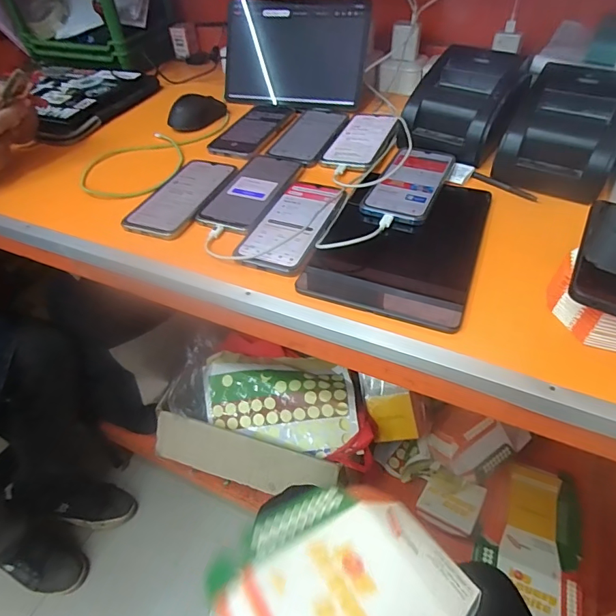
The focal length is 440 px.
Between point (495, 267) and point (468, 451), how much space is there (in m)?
0.55

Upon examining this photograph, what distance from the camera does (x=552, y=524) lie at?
2.887ft

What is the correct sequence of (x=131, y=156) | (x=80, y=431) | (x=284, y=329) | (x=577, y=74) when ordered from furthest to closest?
(x=80, y=431) → (x=131, y=156) → (x=577, y=74) → (x=284, y=329)

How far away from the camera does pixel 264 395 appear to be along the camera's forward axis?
924 mm

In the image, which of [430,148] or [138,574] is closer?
[430,148]

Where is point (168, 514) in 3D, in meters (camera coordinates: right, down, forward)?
(-0.347, 0.513, 1.097)

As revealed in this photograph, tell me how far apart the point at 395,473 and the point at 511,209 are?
66.7cm

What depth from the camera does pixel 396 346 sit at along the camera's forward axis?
0.41m

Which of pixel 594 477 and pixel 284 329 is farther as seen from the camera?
pixel 594 477

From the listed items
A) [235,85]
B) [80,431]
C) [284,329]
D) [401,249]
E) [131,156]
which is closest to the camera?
[284,329]

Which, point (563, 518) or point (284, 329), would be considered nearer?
point (284, 329)

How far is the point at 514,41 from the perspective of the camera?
71.2 centimetres

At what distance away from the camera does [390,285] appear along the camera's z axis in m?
0.45

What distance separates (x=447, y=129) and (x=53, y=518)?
1.16 m

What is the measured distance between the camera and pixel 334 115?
0.72 meters

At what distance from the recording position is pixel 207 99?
2.466 feet

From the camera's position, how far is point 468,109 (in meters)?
0.59

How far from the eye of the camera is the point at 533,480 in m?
0.94

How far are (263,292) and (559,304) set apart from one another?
0.28 meters

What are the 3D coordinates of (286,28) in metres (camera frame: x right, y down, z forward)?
(-0.036, -0.474, 0.741)

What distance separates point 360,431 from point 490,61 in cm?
63.8

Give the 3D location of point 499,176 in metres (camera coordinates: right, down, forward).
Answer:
(0.253, -0.175, 0.586)

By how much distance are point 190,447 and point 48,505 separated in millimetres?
406
